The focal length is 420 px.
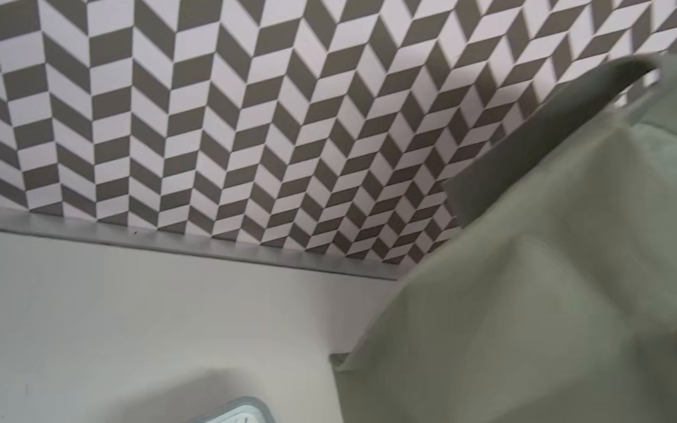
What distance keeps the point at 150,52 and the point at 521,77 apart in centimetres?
31.4

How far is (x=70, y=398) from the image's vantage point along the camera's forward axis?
292 millimetres

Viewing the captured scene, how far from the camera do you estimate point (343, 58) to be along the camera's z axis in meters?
0.352

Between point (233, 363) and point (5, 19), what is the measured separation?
0.289 meters

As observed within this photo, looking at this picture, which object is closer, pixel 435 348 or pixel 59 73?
pixel 435 348

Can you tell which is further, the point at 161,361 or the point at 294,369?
the point at 294,369

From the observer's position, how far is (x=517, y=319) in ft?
0.771

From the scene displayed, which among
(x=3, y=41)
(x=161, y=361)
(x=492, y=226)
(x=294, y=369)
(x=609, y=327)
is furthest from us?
(x=294, y=369)

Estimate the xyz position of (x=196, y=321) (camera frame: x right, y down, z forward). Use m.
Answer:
(-0.132, 0.097, 0.377)

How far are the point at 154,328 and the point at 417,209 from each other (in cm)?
31.6

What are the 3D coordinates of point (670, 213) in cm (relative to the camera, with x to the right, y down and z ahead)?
(14.9, 0.2, 19.8)

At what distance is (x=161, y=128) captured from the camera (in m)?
0.354

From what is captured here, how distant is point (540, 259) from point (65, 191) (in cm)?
38.6

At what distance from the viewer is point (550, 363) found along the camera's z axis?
8.89 inches

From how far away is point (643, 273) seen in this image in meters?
0.204

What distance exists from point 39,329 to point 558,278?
1.209 ft

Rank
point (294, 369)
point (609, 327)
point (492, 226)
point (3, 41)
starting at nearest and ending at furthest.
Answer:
1. point (609, 327)
2. point (492, 226)
3. point (3, 41)
4. point (294, 369)

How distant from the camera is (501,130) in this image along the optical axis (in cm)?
44.2

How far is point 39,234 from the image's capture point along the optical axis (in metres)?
0.368

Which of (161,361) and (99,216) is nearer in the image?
(161,361)

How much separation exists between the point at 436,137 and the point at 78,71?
31.4cm

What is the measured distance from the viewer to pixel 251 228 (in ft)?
1.498

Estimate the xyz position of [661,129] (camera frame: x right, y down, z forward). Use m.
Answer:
(0.172, -0.040, 0.239)
